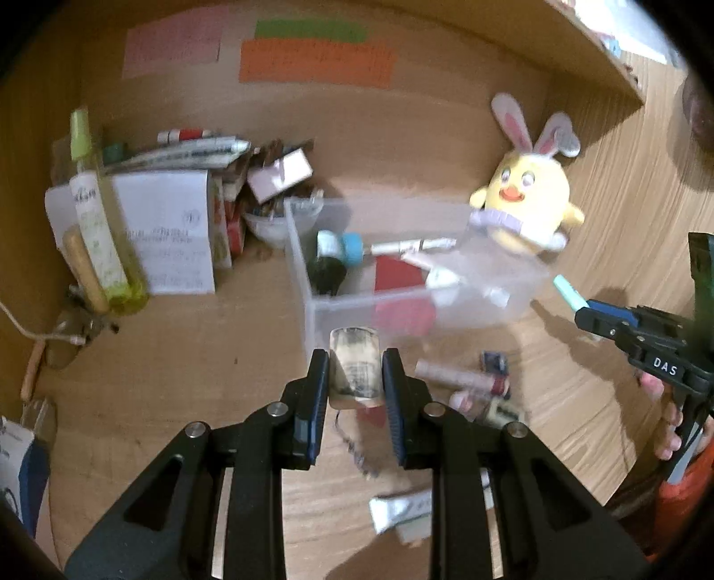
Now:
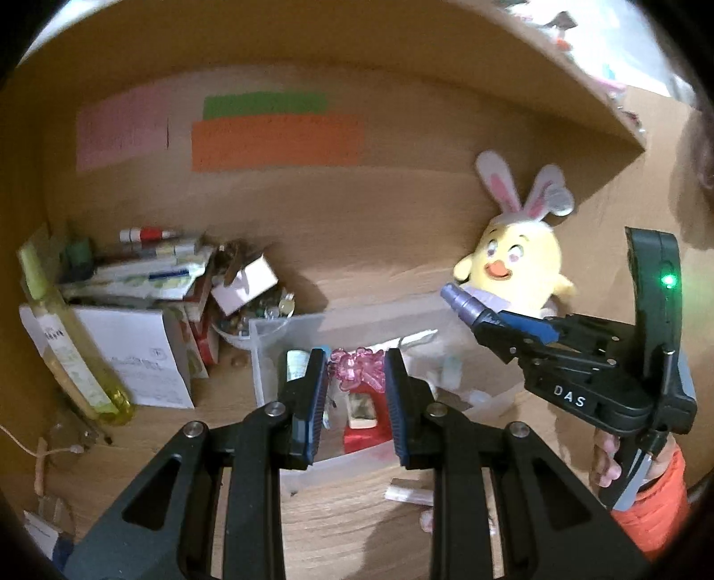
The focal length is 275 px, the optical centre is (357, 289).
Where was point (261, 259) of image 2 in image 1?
[299, 151]
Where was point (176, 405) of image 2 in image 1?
[195, 290]
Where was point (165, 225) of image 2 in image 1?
[205, 127]
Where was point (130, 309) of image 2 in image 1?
[171, 171]
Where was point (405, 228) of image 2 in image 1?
[427, 150]
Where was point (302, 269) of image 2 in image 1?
[331, 177]
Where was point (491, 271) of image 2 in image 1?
[505, 194]
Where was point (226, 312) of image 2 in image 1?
[259, 200]
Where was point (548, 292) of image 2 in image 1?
[559, 218]
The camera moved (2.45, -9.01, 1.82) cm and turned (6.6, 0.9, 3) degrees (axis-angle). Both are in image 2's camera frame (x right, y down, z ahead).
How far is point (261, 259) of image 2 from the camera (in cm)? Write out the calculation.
Same point in image 1: (299, 151)
Lens distortion: too large to triangulate
Depth ≈ 28.3 cm
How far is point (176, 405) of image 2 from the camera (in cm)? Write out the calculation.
Same point in image 1: (195, 290)
Lens distortion: too large to triangulate
Depth ≈ 23.9 cm
